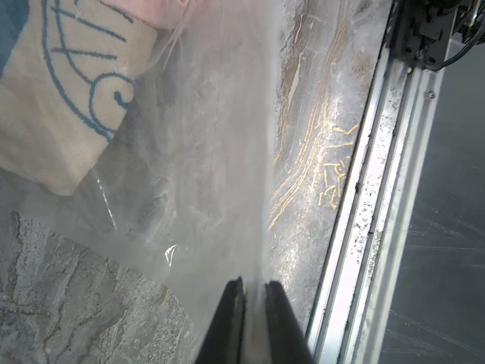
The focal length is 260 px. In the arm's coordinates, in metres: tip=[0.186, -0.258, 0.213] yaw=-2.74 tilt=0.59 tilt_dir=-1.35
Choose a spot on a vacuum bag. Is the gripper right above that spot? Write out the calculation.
Vacuum bag: pixel (212, 172)
Going straight down, the gripper lands at: (236, 217)
Gap right in the picture ≈ -0.028 m
Gap up in the picture ≈ 0.050 m
Picture right, in the arm's axes = (cos(yaw), sin(yaw)) = (cos(-2.74), sin(-2.74)) = (-0.920, -0.391)
Picture up, in the arm's axes = (-sin(yaw), cos(yaw)) = (0.391, -0.920)
Move = gap right · picture right + gap up · picture up = -0.028 · (-0.920, -0.391) + 0.050 · (0.391, -0.920) = (0.045, -0.035) m
New position = tip + move = (0.186, -0.258) + (0.045, -0.035) = (0.231, -0.293) m
Distance to move = √(0.045² + (-0.035)²) = 0.057 m
Lined up (within 0.02 m)? 0.057 ≥ 0.02, so no
